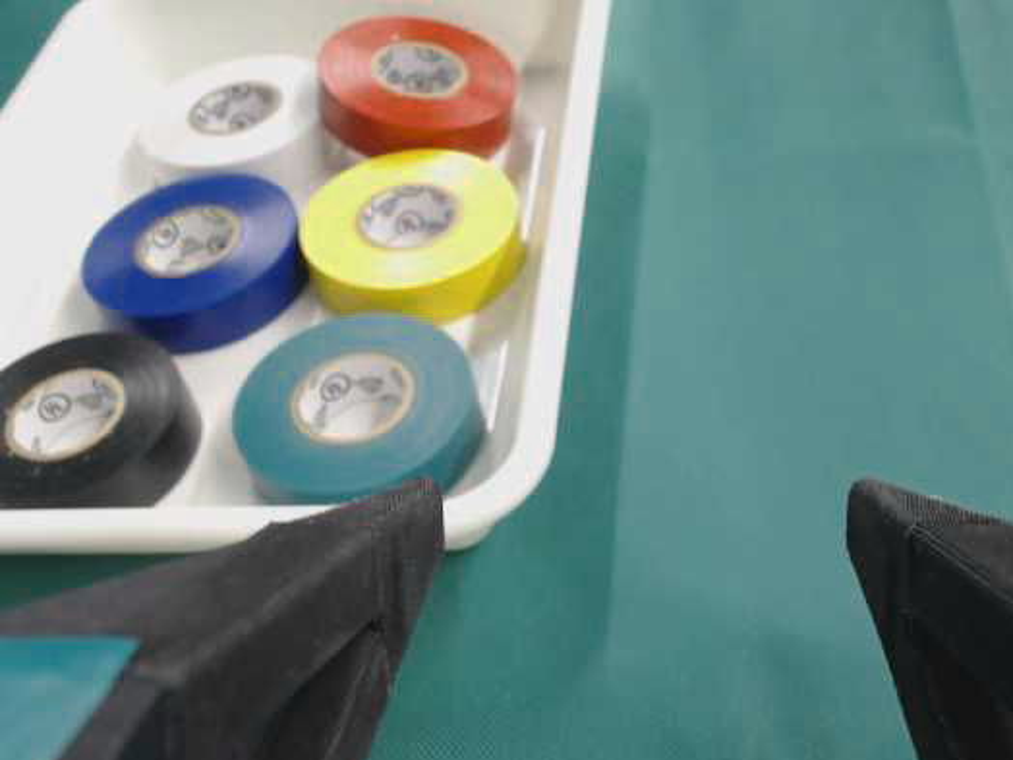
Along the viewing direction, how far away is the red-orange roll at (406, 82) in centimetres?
Its depth is about 45.6 cm.
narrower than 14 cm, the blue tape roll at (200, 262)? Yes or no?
Yes.
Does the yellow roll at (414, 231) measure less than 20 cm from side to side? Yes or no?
Yes.
